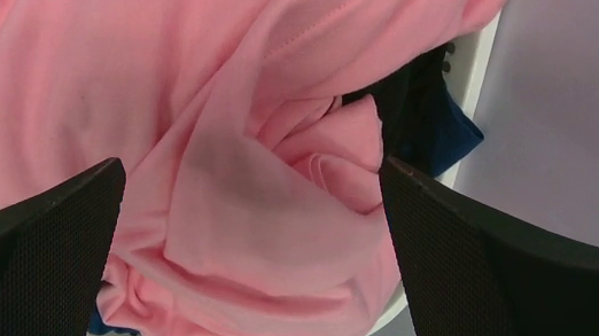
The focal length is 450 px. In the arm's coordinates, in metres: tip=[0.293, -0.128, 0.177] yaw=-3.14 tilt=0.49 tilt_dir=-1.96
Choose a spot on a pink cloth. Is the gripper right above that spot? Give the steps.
Pink cloth: pixel (187, 2)
Spot straight below the gripper: (244, 148)
Gap right in the image ≈ -0.015 m
Gap up in the image ≈ 0.045 m
Image right, in the arm's axes = (cos(yaw), sin(yaw)) = (cos(-3.14), sin(-3.14)) = (-1.000, -0.002)
Image up, in the arm's axes = (-sin(yaw), cos(yaw)) = (0.002, -1.000)
Move = gap right × image right + gap up × image up = -0.015 × (-1.000, -0.002) + 0.045 × (0.002, -1.000) = (0.015, -0.045) m
Goal = tip + move = (0.293, -0.128) + (0.015, -0.045) = (0.308, -0.173) m
Distance to move = √(0.015² + (-0.045)²) = 0.047 m
Lined up (within 0.02 m)? 0.047 ≥ 0.02, so no
